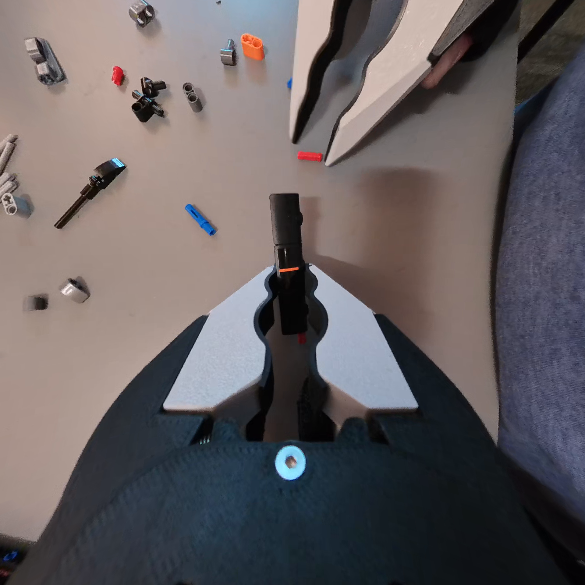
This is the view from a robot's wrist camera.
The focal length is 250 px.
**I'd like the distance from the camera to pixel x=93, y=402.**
Roughly 14.9 cm

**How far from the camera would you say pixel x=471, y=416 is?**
Roughly 6.1 cm

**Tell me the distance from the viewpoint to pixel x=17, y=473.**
Roughly 14.6 cm

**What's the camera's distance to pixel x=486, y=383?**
Roughly 14.6 cm

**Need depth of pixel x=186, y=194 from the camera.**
Roughly 16.2 cm

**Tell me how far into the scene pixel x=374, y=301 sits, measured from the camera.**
Roughly 15.2 cm

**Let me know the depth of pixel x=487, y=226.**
Roughly 15.5 cm

